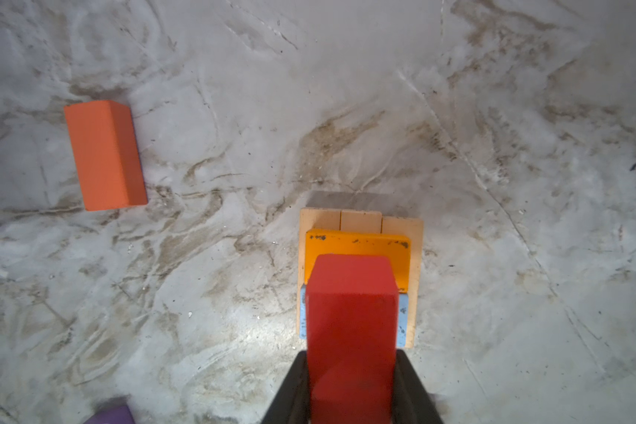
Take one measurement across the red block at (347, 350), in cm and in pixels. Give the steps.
Physical span ≈ 2.8 cm
Endpoints: (307, 350), (395, 350)
Apparent span = 395 - 307 = 88 px
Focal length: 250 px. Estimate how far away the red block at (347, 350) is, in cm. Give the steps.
Depth = focal length · physical span / apparent span = 250 · 2.8 / 88 = 8.0 cm
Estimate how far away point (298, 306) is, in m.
0.159
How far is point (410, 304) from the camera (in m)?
0.151
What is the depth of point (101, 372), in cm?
18.5
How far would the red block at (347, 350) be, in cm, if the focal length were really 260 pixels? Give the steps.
Depth = focal length · physical span / apparent span = 260 · 2.8 / 88 = 8.3 cm
